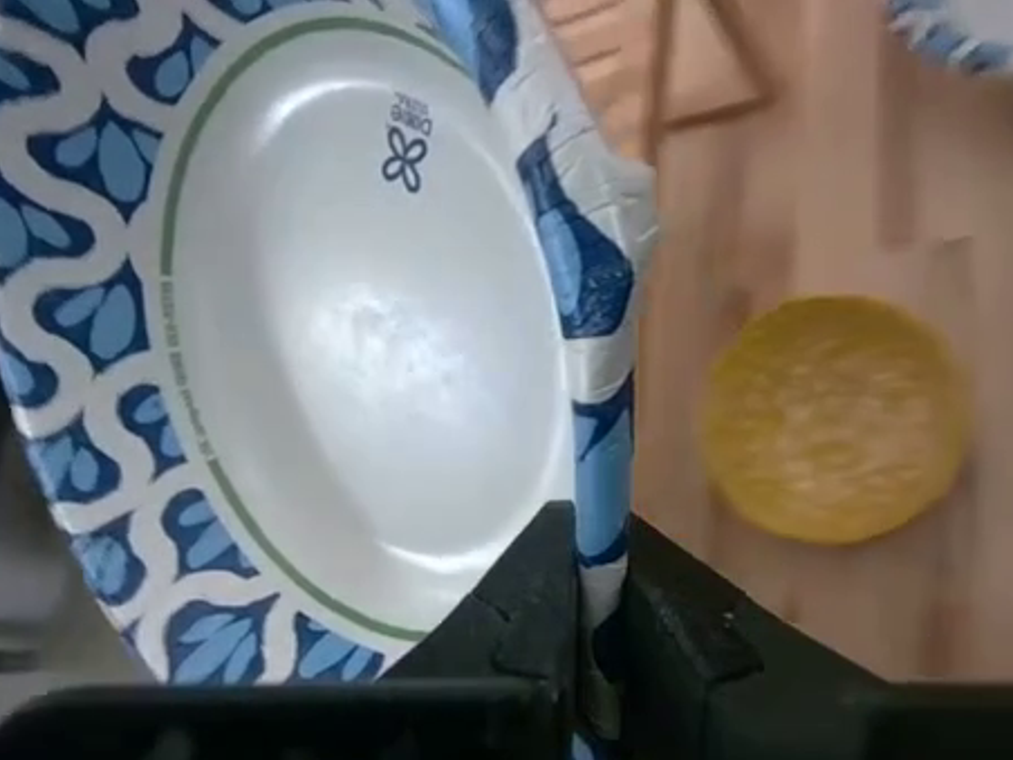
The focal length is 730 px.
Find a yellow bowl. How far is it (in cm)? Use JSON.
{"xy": [834, 411], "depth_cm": 38.9}
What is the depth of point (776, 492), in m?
0.381
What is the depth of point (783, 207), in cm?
43.7
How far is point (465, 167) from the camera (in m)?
0.137
